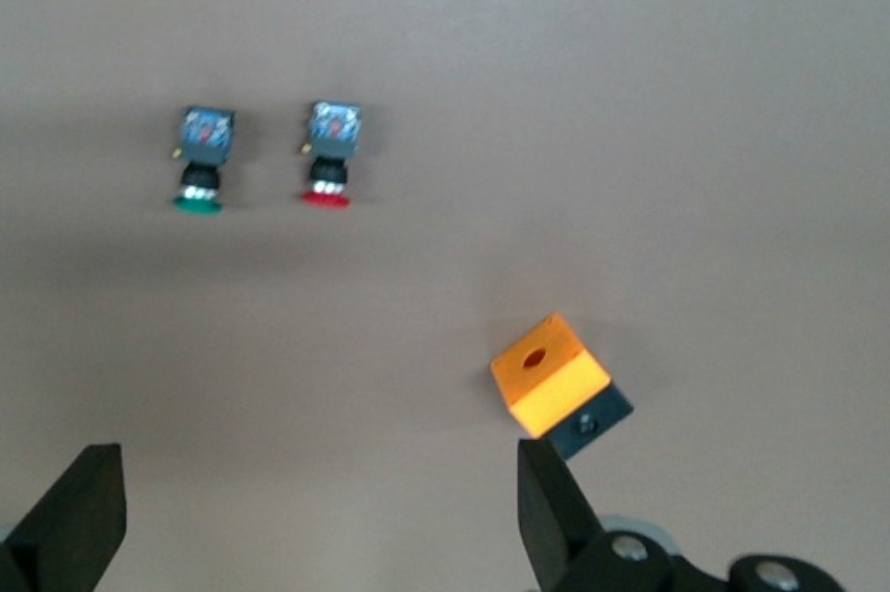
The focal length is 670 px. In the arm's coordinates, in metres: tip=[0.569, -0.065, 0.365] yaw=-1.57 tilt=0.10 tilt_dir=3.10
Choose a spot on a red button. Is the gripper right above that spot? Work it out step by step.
Red button: pixel (328, 156)
Where the gripper would land: (349, 181)
Offset right in the picture ~ -0.015 m
Offset up in the picture ~ 0.023 m
Picture right, in the arm's axes = (cos(yaw), sin(yaw)) = (cos(-1.57), sin(-1.57)) = (0.001, -1.000)
Picture up, in the arm's axes = (-sin(yaw), cos(yaw)) = (1.000, 0.001)
Move = offset right * picture right + offset up * picture up = -0.015 * (0.001, -1.000) + 0.023 * (1.000, 0.001) = (0.023, 0.015) m
Target = tip + move = (0.569, -0.065) + (0.023, 0.015) = (0.592, -0.050) m
Length of the move = sqrt(0.023**2 + 0.015**2) = 0.027 m
Lined up (within 0.02 m)? 0.027 >= 0.02, so no
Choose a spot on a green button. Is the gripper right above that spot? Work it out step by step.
Green button: pixel (201, 160)
Where the gripper would land: (349, 181)
Offset right in the picture ~ -0.109 m
Offset up in the picture ~ 0.022 m
Picture right, in the arm's axes = (cos(yaw), sin(yaw)) = (cos(-1.57), sin(-1.57)) = (0.001, -1.000)
Picture up, in the arm's axes = (-sin(yaw), cos(yaw)) = (1.000, 0.001)
Move = offset right * picture right + offset up * picture up = -0.109 * (0.001, -1.000) + 0.022 * (1.000, 0.001) = (0.022, 0.109) m
Target = tip + move = (0.569, -0.065) + (0.022, 0.109) = (0.591, 0.044) m
Length of the move = sqrt(0.022**2 + 0.109**2) = 0.111 m
Lined up (within 0.02 m)? 0.111 >= 0.02, so no
